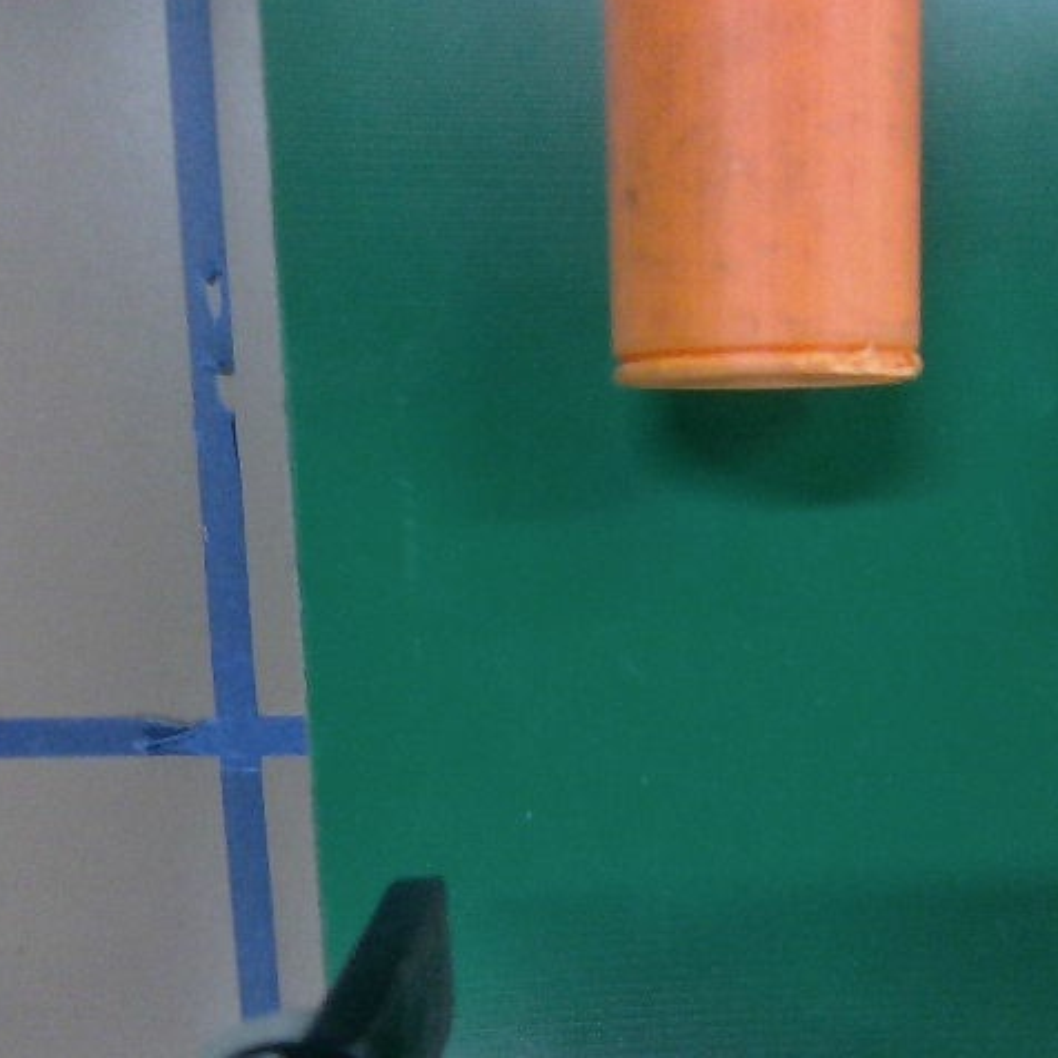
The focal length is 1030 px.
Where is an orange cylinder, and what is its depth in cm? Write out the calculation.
Pixel: (761, 107)
Edge pixels: (610, 190), (919, 190)
Span in the image = 919 - 610 = 309 px
Real span: about 4.4 cm
Depth = focal length * real span / span in the image = 1030 * 4.4 / 309 = 14.7 cm
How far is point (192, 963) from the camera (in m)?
0.257
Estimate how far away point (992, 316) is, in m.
0.173
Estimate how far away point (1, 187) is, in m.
0.236
